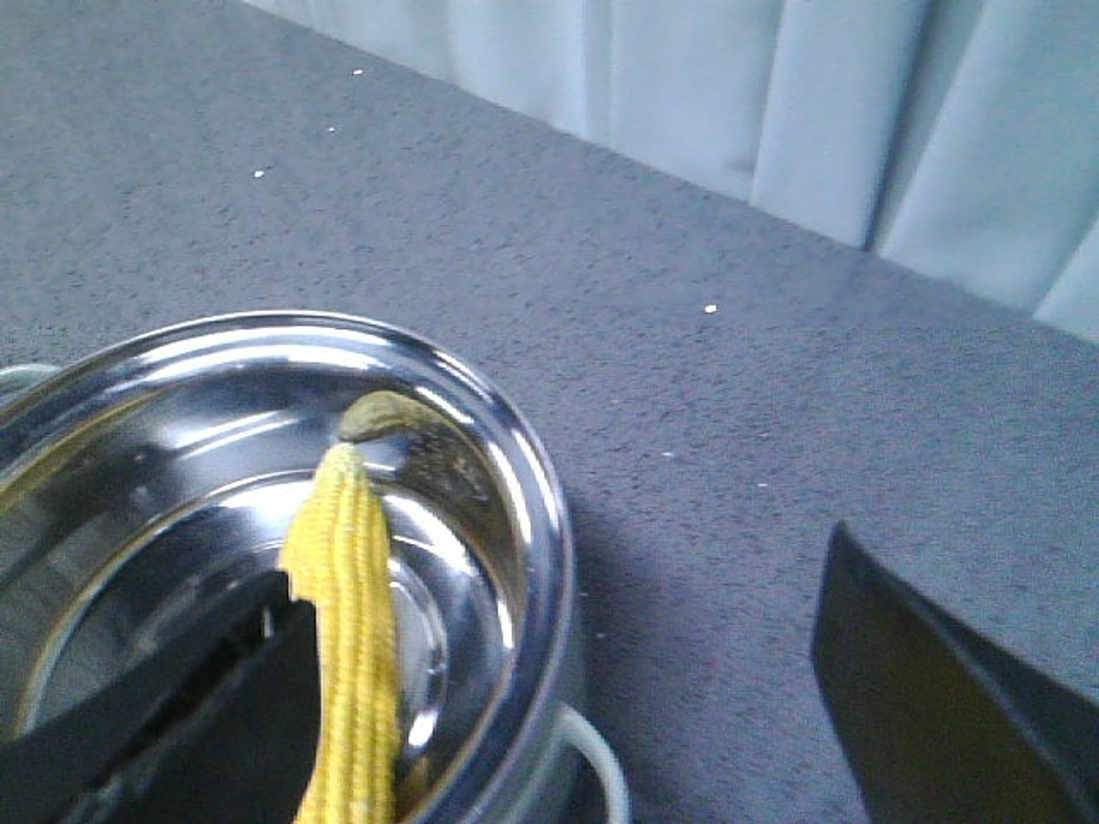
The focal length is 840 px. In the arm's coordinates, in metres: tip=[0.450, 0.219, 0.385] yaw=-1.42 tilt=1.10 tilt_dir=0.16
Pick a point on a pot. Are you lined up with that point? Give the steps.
Pot: at (158, 462)
Spot straight below the gripper: below the image
Error right in the image ≈ -0.170 m
Error up in the image ≈ 0.161 m
Image right, in the arm's axes = (cos(yaw), sin(yaw)) = (cos(-1.42), sin(-1.42)) = (0.150, -0.989)
Image up, in the arm's axes = (-sin(yaw), cos(yaw)) = (0.989, 0.150)
Move = error right * image right + error up * image up = -0.170 * (0.150, -0.989) + 0.161 * (0.989, 0.150) = (0.134, 0.192) m
New position = tip + move = (0.450, 0.219) + (0.134, 0.192) = (0.584, 0.411) m
Distance to move = sqrt(0.134^2 + 0.192^2) = 0.234 m
Lined up (within 0.02 m)? 0.234 >= 0.02, so no
